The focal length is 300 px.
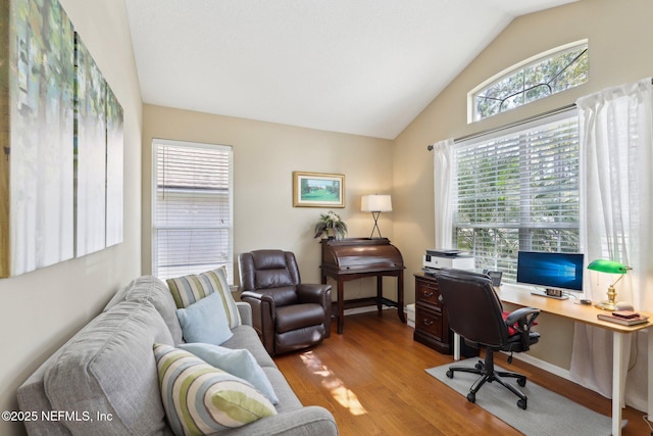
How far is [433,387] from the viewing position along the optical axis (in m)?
2.38

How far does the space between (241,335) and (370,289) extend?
271 cm

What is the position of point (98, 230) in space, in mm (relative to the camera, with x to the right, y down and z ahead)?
(-1022, 55, 1339)

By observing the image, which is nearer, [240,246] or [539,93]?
[539,93]

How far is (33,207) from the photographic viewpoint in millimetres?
793

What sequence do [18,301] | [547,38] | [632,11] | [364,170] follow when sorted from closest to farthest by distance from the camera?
[18,301] → [632,11] → [547,38] → [364,170]

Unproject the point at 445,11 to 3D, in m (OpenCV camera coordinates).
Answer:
(1.06, -1.83, 2.65)

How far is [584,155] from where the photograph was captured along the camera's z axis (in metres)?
2.35

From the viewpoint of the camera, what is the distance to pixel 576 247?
2.52 meters

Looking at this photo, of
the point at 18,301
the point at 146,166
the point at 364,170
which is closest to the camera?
the point at 18,301

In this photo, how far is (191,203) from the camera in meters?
3.48

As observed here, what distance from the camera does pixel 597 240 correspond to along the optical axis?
227 centimetres

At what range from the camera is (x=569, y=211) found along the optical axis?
8.36 feet

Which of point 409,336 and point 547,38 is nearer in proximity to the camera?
point 547,38

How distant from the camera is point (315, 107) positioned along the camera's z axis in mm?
3699

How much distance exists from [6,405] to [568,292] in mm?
3324

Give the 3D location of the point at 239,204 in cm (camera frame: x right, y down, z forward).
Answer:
(-107, -16, 368)

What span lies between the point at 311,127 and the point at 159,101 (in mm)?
1816

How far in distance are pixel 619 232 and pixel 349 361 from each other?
2.37 meters

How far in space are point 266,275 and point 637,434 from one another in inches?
124

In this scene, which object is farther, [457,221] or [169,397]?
[457,221]

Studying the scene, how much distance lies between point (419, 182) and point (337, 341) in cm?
232

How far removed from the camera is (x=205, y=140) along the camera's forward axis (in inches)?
139
